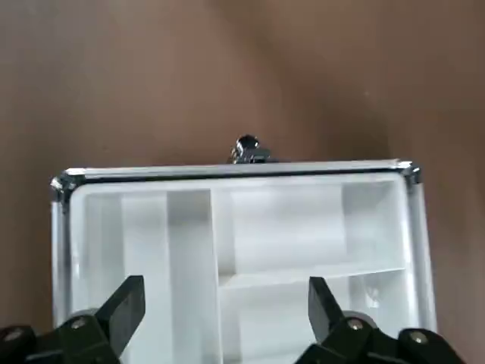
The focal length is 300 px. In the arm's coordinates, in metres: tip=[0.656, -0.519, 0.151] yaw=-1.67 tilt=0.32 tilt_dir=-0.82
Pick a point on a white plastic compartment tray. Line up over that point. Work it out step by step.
White plastic compartment tray: pixel (226, 250)
Spot straight below the gripper: (214, 261)
Gap right in the image ≈ 0.010 m
Gap up in the image ≈ 0.007 m
Image right, in the arm's axes = (cos(yaw), sin(yaw)) = (cos(-1.67), sin(-1.67)) = (-0.099, -0.995)
Image up, in the arm's axes = (-sin(yaw), cos(yaw)) = (0.995, -0.099)
Move = gap right * image right + gap up * image up = 0.010 * (-0.099, -0.995) + 0.007 * (0.995, -0.099) = (0.006, -0.011) m
Goal = tip + move = (0.656, -0.519) + (0.006, -0.011) = (0.662, -0.530) m
Length of the move = sqrt(0.006^2 + (-0.011)^2) = 0.013 m
Already lined up (within 0.02 m)? 0.013 < 0.02, so yes
